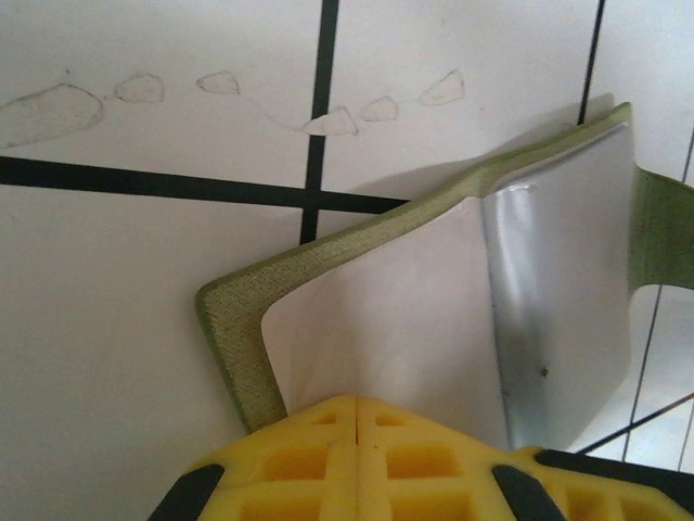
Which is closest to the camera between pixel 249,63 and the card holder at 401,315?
Pixel 249,63.
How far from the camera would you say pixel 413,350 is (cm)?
10.9 centimetres.
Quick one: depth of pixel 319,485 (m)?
0.060 metres.
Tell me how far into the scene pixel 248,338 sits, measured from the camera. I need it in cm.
8.4 centimetres.
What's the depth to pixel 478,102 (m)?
0.112 metres.
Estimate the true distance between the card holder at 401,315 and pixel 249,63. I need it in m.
0.064 metres.
